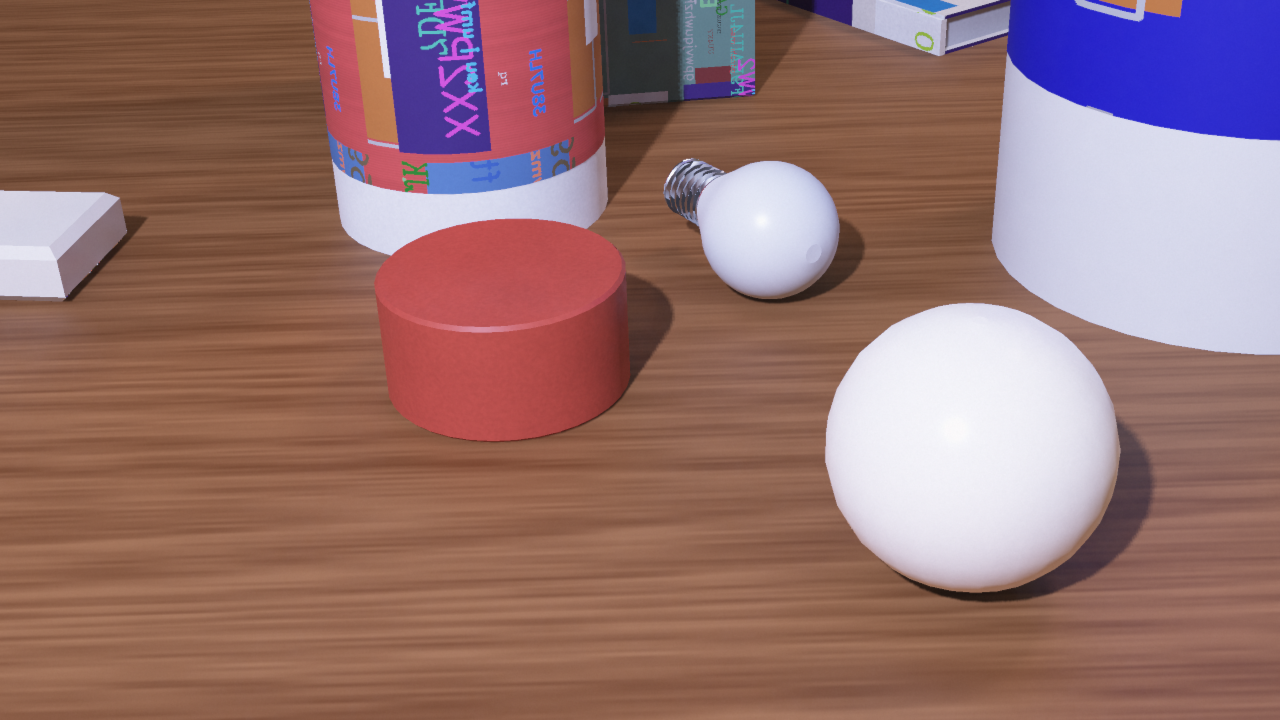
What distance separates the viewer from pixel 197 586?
0.23 metres

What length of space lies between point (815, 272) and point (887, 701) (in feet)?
0.35

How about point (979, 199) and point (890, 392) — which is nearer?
point (890, 392)

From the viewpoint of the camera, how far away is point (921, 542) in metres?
0.21

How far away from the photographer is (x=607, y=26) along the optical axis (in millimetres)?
387

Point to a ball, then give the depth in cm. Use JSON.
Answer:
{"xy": [972, 448], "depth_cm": 20.0}

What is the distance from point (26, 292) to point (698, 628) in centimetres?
16.6

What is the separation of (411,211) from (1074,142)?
0.13 meters

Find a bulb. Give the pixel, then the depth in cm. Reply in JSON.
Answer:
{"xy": [758, 223], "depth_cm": 28.7}

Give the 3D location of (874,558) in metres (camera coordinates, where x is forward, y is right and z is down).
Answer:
(0.231, 0.034, 0.029)

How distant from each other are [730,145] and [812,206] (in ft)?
0.28

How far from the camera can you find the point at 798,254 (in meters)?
0.29

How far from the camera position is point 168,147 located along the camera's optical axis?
15.11 inches

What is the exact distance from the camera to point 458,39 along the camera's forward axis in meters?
0.30

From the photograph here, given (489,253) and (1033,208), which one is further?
(1033,208)

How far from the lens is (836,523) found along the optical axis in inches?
9.42

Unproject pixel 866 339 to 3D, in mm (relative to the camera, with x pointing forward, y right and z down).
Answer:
(289, 41, -4)

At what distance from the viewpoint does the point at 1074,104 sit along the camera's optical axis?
27.8 cm

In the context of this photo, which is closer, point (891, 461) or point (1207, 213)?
point (891, 461)
